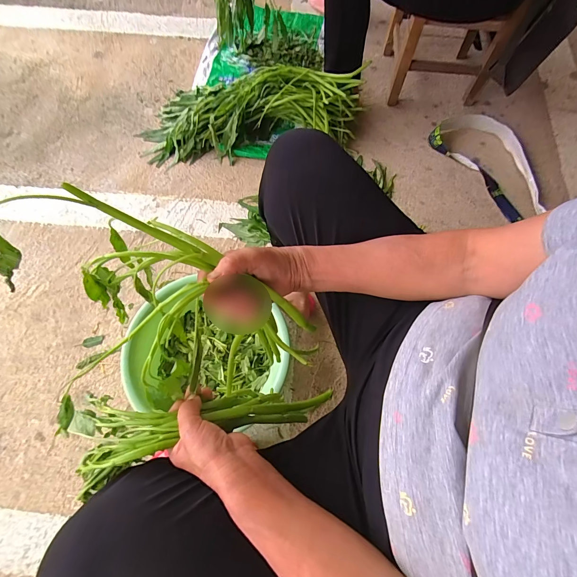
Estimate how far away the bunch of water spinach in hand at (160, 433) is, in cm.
41.5
